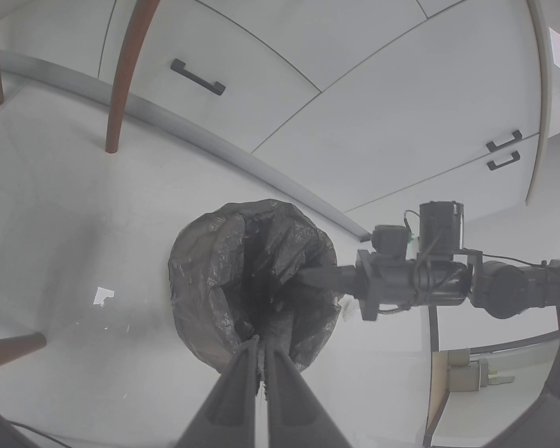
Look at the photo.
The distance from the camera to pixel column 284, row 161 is 511mm.
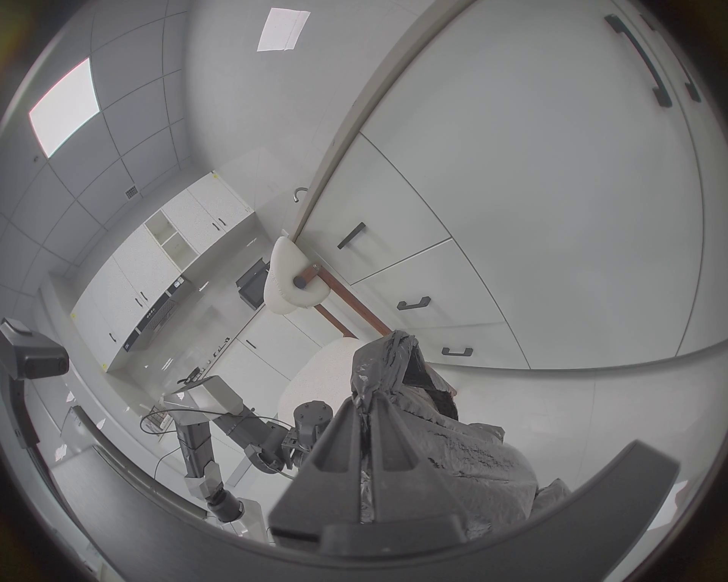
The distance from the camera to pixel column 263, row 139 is 995mm.
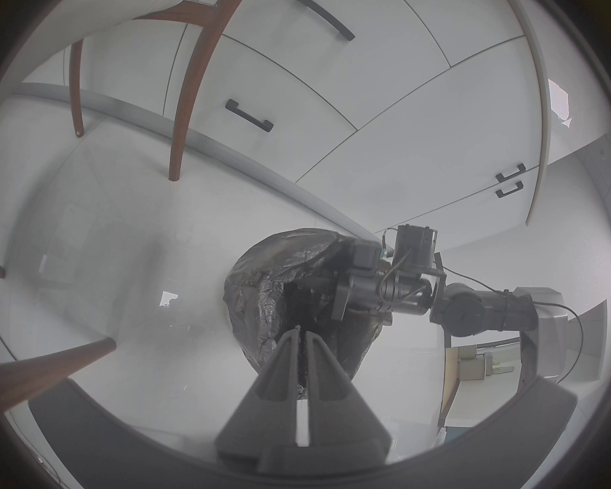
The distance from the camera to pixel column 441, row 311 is 169mm.
